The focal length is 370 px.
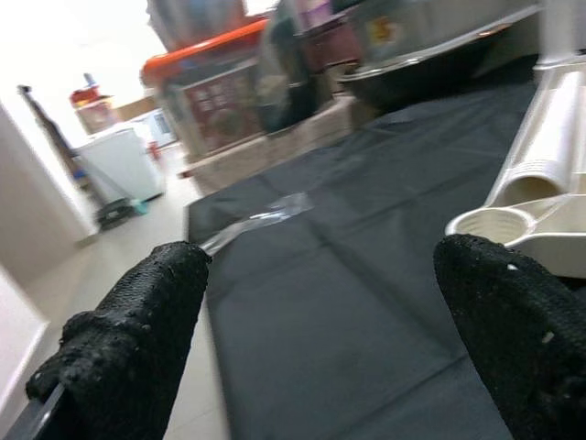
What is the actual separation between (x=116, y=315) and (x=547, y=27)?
27.94 inches

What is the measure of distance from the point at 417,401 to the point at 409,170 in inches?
13.16

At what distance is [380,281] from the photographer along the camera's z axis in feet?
1.03

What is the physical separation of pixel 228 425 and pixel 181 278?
0.648ft

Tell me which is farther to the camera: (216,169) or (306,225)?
(216,169)

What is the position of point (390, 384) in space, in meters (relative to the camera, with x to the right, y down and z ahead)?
(0.056, 0.098, 0.226)

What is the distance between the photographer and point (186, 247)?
0.301 feet

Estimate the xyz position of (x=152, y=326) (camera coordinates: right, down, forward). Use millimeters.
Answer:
(-26, 19, 67)

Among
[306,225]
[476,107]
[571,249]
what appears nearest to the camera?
[571,249]

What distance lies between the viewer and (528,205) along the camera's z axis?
0.28 m

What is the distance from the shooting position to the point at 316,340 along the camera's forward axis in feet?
0.92

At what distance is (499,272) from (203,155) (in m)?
1.04

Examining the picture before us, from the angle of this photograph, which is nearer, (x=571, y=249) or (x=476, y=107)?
(x=571, y=249)

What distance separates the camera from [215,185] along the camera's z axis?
104.2cm

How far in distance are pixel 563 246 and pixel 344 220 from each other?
0.725 feet

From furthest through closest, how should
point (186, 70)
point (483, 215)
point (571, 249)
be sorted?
point (186, 70), point (483, 215), point (571, 249)

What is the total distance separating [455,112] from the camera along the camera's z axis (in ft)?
2.06

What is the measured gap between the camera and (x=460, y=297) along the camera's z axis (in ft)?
0.29

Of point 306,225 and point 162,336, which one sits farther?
point 306,225

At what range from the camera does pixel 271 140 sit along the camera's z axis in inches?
41.44

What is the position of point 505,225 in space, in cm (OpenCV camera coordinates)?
(15.5, 0.3, 27.9)

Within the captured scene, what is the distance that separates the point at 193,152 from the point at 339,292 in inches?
33.44

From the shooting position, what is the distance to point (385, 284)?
30.9 cm
